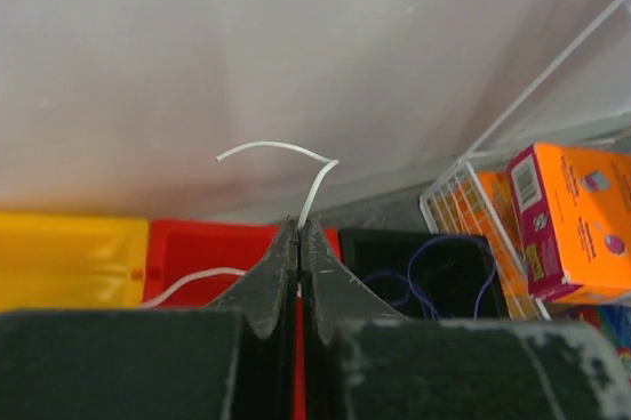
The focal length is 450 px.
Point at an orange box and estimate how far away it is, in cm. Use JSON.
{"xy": [590, 206], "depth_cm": 30.0}
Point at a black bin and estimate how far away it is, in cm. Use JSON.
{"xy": [450, 272], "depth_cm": 36.1}
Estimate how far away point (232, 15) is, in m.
0.208
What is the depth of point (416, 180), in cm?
46.4
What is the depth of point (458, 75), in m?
0.348
